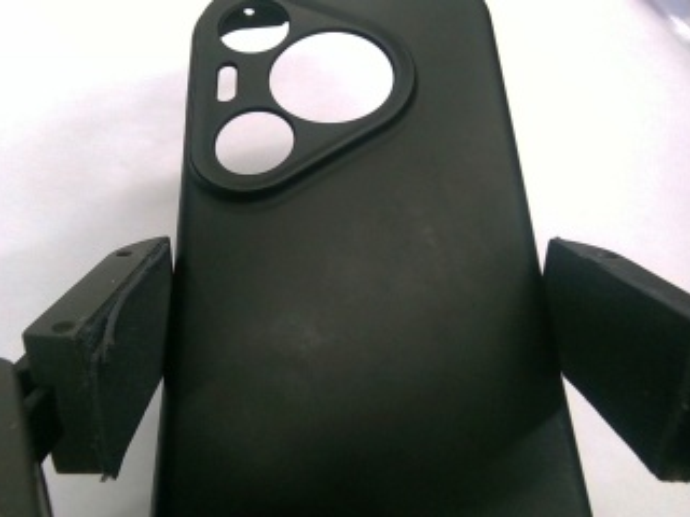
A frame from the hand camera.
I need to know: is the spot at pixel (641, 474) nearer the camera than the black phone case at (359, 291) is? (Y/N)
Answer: N.
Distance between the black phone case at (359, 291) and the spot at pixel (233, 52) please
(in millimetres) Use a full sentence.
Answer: The distance from the black phone case at (359, 291) to the spot at pixel (233, 52) is 61 mm.
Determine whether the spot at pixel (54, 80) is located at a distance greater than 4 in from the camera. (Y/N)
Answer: Y.
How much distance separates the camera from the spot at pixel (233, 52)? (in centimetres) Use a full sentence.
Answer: In this image, the depth of the spot at pixel (233, 52) is roughly 10.1 cm.
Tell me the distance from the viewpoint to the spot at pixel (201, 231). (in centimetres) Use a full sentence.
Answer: The spot at pixel (201, 231) appears at a camera distance of 8.4 cm.
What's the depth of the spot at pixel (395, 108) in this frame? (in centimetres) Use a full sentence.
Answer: The estimated depth of the spot at pixel (395, 108) from the camera is 9.5 cm.
